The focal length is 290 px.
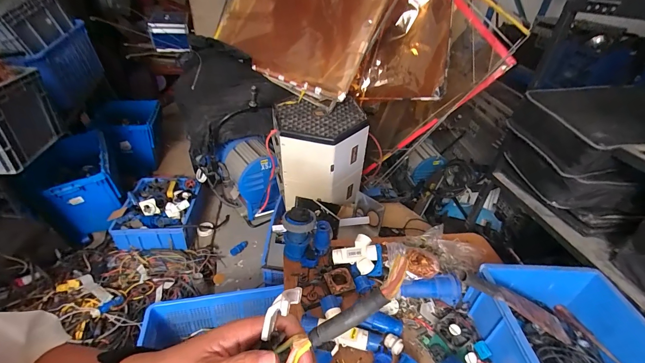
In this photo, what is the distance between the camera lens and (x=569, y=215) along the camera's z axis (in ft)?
3.147

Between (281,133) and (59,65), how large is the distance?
1442mm

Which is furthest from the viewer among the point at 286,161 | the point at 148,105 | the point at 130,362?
the point at 148,105

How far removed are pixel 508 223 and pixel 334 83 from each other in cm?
139.2

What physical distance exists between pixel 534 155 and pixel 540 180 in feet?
0.314

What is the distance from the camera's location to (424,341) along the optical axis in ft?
2.743

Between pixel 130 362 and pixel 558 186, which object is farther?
pixel 558 186

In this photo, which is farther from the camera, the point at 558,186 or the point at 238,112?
the point at 238,112

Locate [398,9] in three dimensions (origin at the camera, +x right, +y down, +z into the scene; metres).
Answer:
(0.427, -0.966, 1.658)

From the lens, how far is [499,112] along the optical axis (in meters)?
2.097

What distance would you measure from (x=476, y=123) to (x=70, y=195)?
8.742 feet

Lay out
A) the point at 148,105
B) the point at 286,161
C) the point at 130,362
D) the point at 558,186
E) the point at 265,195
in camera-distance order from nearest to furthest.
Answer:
the point at 130,362
the point at 558,186
the point at 286,161
the point at 265,195
the point at 148,105

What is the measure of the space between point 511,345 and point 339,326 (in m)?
0.772

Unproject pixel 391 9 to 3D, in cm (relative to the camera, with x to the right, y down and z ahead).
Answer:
(36.4, -91.2, 156.1)

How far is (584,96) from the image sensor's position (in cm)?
97.5

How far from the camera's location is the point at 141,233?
67.83 inches

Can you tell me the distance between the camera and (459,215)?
1780mm

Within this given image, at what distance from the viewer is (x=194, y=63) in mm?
1900

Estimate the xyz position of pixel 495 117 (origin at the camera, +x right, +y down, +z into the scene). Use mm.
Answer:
(1232, -454, 2098)

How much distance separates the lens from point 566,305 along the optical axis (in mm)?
925

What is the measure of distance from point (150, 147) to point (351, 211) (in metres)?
1.660

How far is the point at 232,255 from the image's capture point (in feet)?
6.401

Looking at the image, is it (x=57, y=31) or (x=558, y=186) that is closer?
(x=558, y=186)
